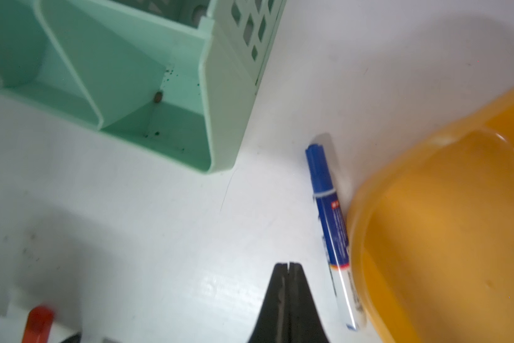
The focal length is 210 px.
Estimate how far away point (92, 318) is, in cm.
17.8
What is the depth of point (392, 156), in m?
0.162
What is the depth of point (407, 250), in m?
0.158
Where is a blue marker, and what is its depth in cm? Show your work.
Pixel: (324, 192)
Opposite edges: (324, 239), (347, 234)
Apparent span = sqrt((347 - 324)^2 + (239 - 234)^2) = 24 px
Physical span: about 1.7 cm
Depth = focal length * physical span / apparent span = 210 * 1.7 / 24 = 14.9 cm
